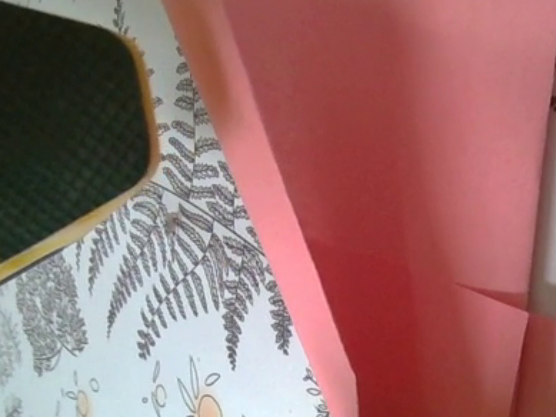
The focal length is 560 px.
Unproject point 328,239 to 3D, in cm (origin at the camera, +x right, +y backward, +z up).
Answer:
(0.8, -9.1, -0.5)

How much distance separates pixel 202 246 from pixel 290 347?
3.8 centimetres

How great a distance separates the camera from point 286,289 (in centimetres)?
10.8

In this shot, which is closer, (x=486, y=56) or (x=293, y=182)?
(x=486, y=56)

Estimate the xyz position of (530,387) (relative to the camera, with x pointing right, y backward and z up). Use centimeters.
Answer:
(3.4, -7.0, -2.4)

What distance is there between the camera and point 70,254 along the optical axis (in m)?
0.204

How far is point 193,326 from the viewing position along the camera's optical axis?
0.140 m

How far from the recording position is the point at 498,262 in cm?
7.3

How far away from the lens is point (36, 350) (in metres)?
0.233

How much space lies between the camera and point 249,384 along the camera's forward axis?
12.2 cm

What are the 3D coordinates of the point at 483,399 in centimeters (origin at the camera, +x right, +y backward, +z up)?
(2.8, -7.3, -2.6)

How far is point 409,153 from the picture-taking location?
0.081 metres

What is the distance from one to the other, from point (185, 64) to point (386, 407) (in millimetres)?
98

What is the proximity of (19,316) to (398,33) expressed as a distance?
22.1cm

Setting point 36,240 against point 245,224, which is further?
point 245,224

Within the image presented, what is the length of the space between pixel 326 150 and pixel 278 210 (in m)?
0.016

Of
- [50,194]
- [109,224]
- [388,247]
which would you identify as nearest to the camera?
[50,194]

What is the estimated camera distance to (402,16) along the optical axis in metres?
0.082

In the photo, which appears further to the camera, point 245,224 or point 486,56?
point 245,224

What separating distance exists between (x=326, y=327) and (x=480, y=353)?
0.029m

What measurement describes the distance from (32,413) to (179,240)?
0.142 m

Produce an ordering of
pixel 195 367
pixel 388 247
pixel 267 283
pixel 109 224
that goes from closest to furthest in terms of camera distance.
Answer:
1. pixel 388 247
2. pixel 267 283
3. pixel 195 367
4. pixel 109 224

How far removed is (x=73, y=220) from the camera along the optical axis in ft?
0.208
